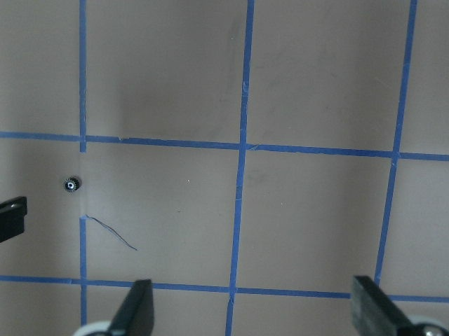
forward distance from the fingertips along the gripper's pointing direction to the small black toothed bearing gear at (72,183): 34.5 cm.
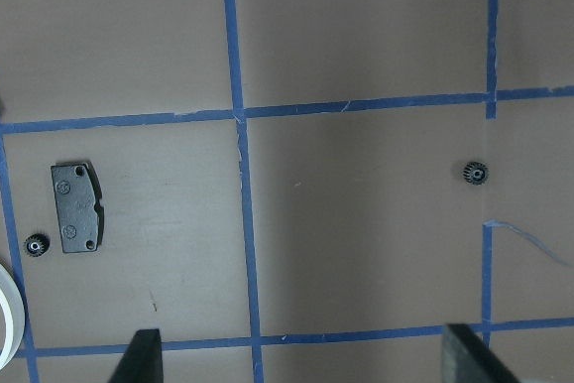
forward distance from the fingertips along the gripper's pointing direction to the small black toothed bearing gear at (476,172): 29.4 cm.
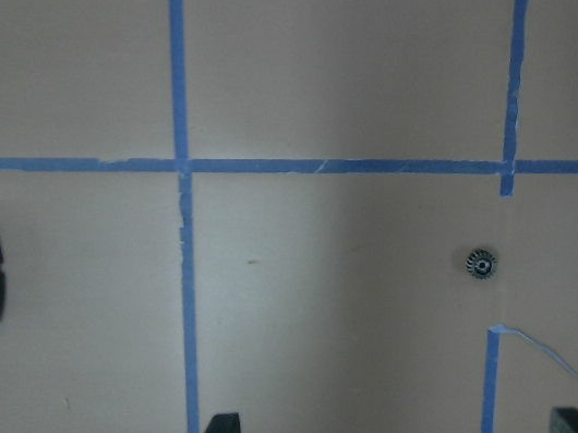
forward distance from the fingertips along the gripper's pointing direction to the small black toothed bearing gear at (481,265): 23.4 cm.
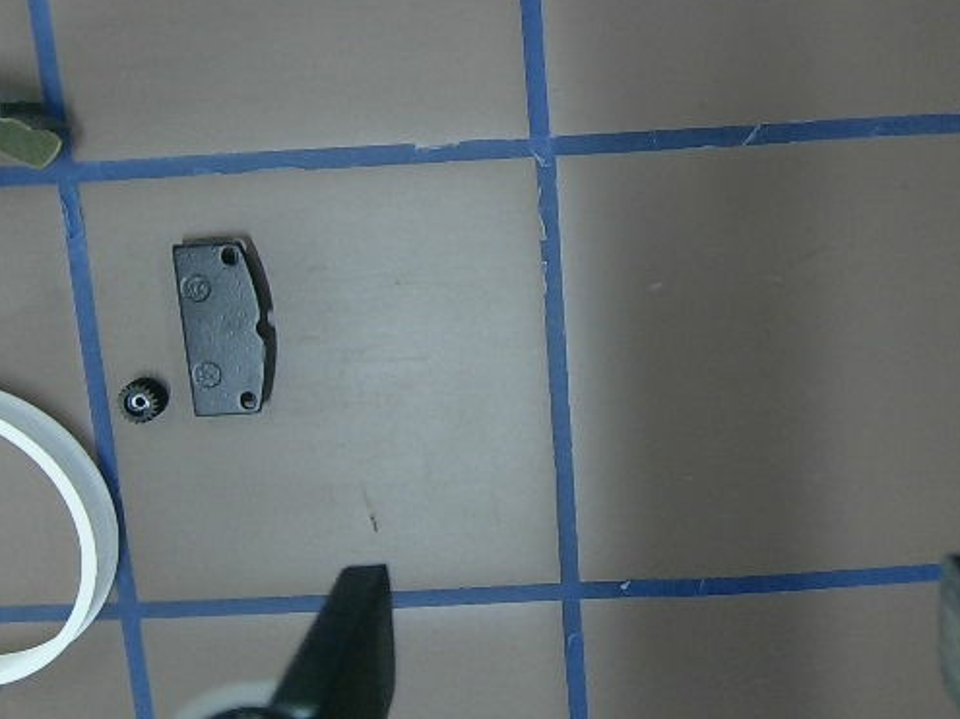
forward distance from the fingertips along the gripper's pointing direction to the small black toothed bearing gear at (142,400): 29.8 cm.
